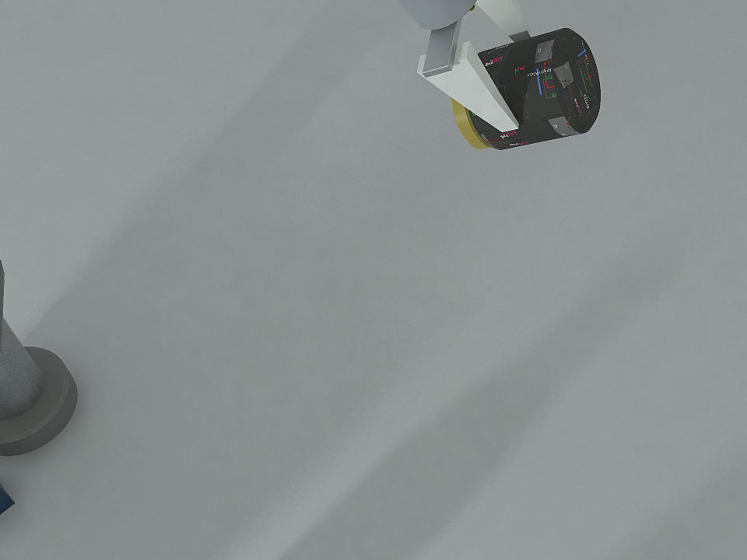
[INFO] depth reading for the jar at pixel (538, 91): 0.678 m
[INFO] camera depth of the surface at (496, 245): 1.014 m
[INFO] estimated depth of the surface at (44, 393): 0.883 m
